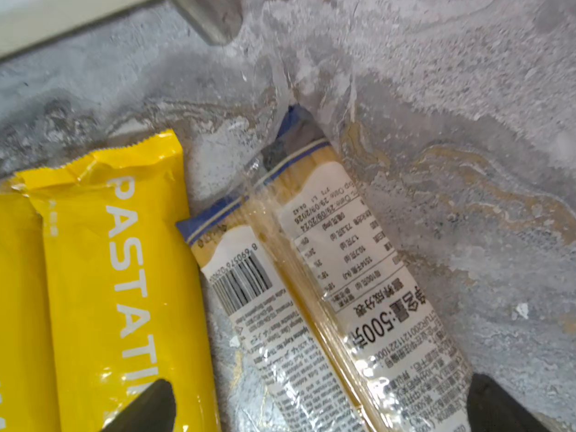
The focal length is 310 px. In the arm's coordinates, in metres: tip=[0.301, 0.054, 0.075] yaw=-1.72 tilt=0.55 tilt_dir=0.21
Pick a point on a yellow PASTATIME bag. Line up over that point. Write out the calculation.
Yellow PASTATIME bag: pixel (109, 202)
Going straight down, the gripper lands at: (331, 349)
Offset right in the picture ≈ -0.111 m
Offset up in the picture ≈ 0.061 m
Picture right, in the arm's axes = (cos(yaw), sin(yaw)) = (cos(-1.72), sin(-1.72)) = (-0.149, -0.989)
Picture up, in the arm's axes = (-sin(yaw), cos(yaw)) = (0.989, -0.149)
Move = offset right × picture right + offset up × picture up = -0.111 × (-0.149, -0.989) + 0.061 × (0.989, -0.149) = (0.077, 0.101) m
Goal = tip + move = (0.301, 0.054) + (0.077, 0.101) = (0.378, 0.155) m
Distance to move = √(0.077² + 0.101²) = 0.127 m
Lined up before the move (within 0.02 m)? 0.127 ≥ 0.02, so no
